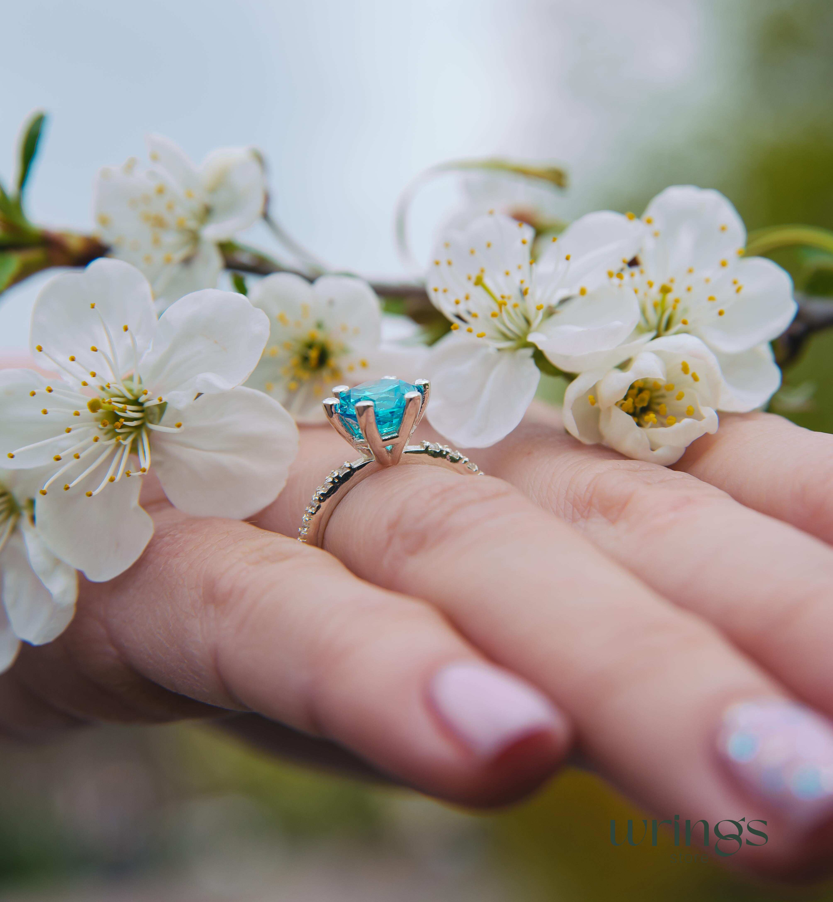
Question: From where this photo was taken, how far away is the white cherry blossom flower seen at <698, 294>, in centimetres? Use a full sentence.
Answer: The camera is separated from the white cherry blossom flower seen at <698, 294> by 10.1 centimetres.

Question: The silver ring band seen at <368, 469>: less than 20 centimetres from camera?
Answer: yes

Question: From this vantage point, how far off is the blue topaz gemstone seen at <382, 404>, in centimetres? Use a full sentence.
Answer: The blue topaz gemstone seen at <382, 404> is at a depth of 8.9 centimetres.

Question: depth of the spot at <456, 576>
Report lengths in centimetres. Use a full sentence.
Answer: In this image, the depth of the spot at <456, 576> is roughly 8.0 centimetres.

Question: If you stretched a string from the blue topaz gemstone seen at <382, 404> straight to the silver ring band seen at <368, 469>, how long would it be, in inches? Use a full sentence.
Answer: Going straight from the blue topaz gemstone seen at <382, 404> to the silver ring band seen at <368, 469> covers 0.3 inches.

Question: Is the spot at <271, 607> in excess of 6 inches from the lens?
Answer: no

